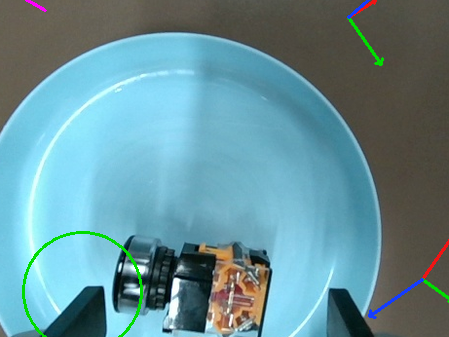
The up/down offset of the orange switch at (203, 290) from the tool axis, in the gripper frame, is 1.0 centimeters up.
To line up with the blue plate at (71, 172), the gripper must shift left.
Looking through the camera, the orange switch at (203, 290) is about 15.9 centimeters away.
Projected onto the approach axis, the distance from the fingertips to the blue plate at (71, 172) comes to 2.6 centimeters.
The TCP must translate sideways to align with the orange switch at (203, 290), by 0.5 centimeters to the left.
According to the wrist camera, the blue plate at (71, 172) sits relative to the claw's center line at 5.7 centimeters up.
